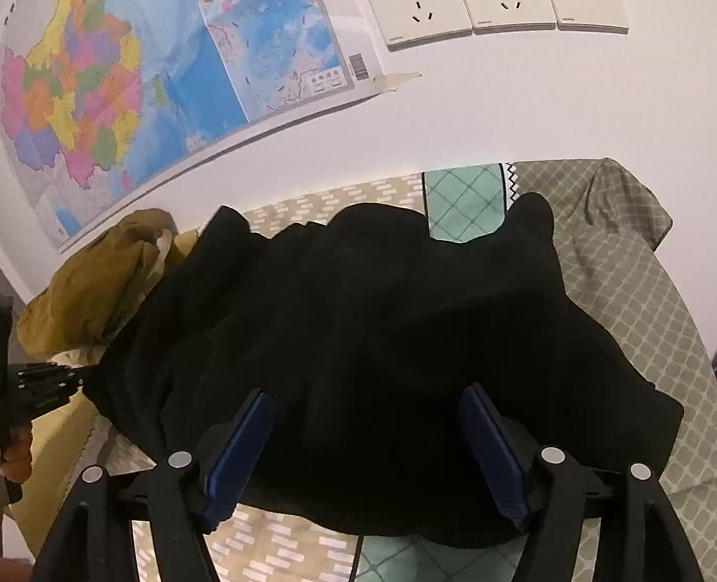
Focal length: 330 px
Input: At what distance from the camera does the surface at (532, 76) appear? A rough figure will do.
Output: 24 centimeters, roughly.
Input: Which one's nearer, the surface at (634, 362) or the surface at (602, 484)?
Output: It looks like the surface at (602, 484) is nearer.
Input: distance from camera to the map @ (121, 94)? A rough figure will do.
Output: Depth: 33 centimeters.
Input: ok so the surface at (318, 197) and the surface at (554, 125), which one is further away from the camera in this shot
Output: Looks like the surface at (318, 197).
